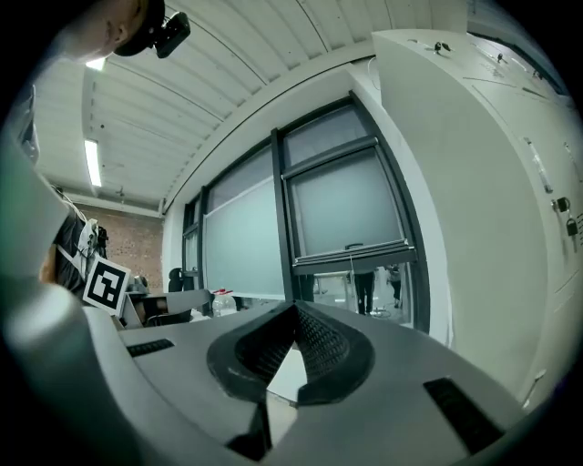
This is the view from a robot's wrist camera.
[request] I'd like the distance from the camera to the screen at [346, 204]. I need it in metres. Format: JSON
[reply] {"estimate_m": 0.961}
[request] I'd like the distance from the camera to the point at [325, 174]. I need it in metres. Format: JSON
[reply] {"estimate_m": 1.075}
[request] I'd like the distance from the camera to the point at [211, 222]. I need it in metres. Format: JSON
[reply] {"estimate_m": 1.911}
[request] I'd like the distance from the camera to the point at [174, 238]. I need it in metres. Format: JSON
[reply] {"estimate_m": 2.232}
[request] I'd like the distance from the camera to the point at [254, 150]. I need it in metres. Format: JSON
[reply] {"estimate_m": 1.562}
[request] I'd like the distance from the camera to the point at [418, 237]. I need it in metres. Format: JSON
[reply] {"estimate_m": 0.608}
